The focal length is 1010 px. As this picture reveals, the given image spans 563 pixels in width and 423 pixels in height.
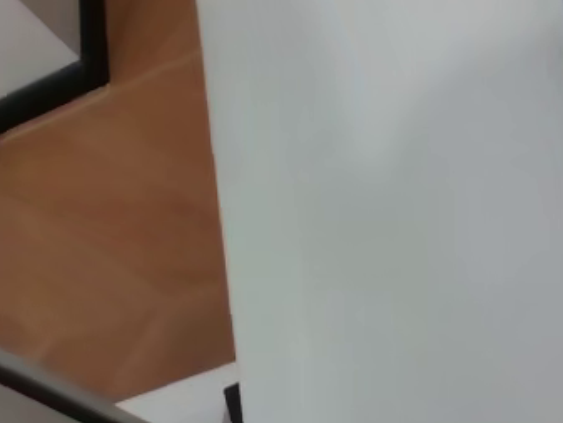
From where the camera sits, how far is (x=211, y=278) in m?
1.315

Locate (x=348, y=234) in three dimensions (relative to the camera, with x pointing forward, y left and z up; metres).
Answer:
(0.326, -0.021, -0.008)

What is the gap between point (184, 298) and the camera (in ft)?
4.327

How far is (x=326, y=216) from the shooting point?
0.333 m

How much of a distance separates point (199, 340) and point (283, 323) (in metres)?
0.970

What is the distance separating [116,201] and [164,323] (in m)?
0.229

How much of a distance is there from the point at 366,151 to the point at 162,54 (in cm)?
125.0

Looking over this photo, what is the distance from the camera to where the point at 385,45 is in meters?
0.353

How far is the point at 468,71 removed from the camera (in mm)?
333

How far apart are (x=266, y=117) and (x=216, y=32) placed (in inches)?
1.98

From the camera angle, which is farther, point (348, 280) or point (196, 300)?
point (196, 300)

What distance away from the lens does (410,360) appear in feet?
0.972

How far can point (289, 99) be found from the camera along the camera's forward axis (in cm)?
36.2

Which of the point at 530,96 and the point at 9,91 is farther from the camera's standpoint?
the point at 9,91

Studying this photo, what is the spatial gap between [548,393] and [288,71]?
15.3cm

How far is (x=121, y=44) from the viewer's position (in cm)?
160.4

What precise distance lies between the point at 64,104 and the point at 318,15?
4.209 ft

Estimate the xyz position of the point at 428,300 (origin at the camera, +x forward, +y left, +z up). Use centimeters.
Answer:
(30.3, -4.4, -2.6)

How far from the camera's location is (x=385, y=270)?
12.36 inches

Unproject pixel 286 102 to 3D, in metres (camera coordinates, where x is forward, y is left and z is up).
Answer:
(0.362, -0.002, 0.038)
